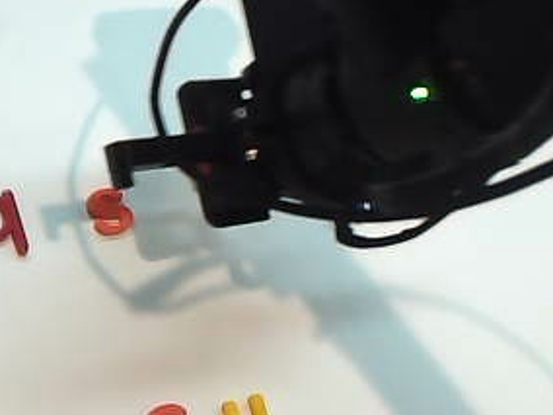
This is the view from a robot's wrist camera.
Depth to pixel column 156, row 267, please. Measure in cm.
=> 45.6 centimetres
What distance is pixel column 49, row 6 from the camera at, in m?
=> 0.484 metres
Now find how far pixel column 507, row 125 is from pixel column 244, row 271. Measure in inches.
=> 10.1 inches
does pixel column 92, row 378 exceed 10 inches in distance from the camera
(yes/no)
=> Yes
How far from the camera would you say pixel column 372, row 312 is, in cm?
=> 49.5 centimetres
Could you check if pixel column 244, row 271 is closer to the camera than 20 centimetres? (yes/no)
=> No
